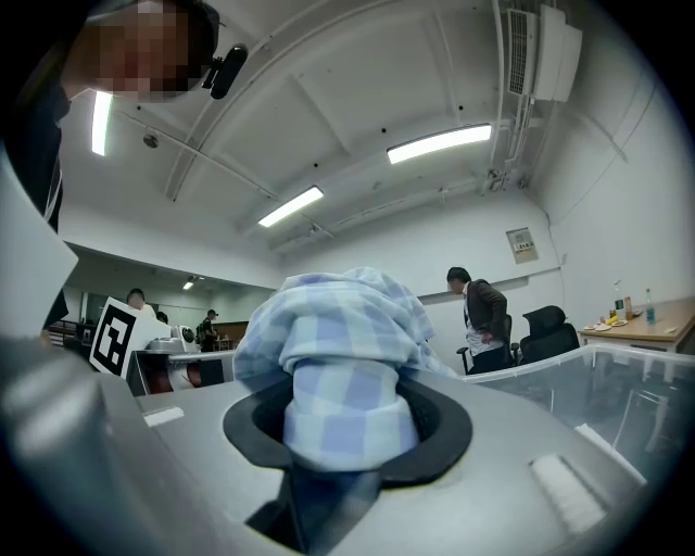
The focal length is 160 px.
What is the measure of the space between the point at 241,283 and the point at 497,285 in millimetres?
4714

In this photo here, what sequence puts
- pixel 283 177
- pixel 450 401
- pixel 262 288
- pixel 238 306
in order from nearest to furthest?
pixel 450 401, pixel 283 177, pixel 262 288, pixel 238 306

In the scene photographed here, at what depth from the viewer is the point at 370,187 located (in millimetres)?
2516

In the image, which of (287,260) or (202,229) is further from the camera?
(287,260)

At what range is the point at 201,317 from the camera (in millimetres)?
4889

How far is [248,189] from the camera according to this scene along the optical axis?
233.3 centimetres

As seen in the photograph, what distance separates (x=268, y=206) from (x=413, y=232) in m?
2.656

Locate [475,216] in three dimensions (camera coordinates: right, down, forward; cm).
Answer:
(212.7, -107.0, 220.8)

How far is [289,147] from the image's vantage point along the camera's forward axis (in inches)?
70.61

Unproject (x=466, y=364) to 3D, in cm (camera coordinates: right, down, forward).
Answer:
(134.9, 93.9, 149.1)

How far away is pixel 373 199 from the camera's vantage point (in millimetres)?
2686

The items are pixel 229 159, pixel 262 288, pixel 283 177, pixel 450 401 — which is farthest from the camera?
pixel 262 288

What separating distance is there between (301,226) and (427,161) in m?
2.692

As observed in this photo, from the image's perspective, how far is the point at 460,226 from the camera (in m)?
2.315

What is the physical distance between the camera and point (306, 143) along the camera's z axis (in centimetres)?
178.9

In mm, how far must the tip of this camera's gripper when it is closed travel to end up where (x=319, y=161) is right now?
2701

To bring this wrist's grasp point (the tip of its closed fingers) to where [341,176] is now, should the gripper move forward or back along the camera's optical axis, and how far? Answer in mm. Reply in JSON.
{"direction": "forward", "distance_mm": 1987}

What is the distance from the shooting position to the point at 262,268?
11.809 feet

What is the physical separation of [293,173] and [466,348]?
10.869 feet

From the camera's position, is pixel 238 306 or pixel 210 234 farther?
pixel 238 306

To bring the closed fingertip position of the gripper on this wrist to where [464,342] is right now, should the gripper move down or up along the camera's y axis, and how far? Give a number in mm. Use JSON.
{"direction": "down", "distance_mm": 896}

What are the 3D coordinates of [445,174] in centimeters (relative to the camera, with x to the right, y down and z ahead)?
(158.4, -171.0, 211.5)

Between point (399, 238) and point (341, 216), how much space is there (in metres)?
1.138

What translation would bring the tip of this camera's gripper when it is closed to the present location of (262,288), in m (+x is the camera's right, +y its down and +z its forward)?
(-2.042, 0.122, 3.620)

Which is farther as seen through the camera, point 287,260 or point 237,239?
point 287,260

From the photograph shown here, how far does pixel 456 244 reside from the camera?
232.7 centimetres

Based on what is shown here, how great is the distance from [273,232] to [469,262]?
157.40 inches
